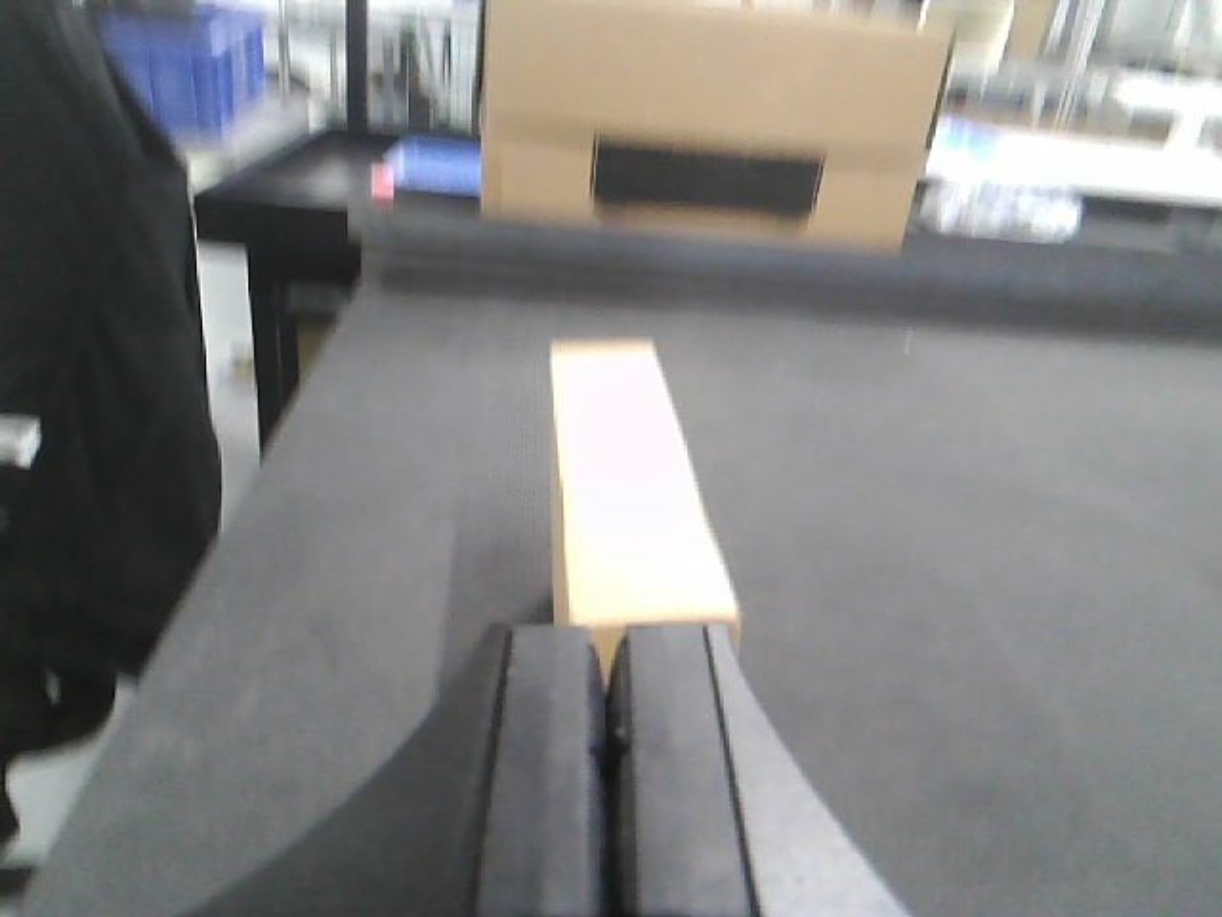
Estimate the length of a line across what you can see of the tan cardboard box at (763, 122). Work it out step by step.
Actual size ≈ 45.5 cm
Edges: (485, 98), (926, 137)
Size in pixels = √((926 − 485)² + (137 − 98)²) = 443 px
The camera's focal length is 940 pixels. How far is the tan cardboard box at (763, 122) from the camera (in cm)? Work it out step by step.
Depth = focal length × actual size / size in pixels = 940 × 45.5 / 443 = 96.5 cm
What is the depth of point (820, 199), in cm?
100.8
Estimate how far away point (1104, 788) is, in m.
0.453
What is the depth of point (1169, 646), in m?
0.562
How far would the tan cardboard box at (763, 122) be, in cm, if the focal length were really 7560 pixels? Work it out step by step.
Depth = focal length × actual size / size in pixels = 7560 × 45.5 / 443 = 776.5 cm
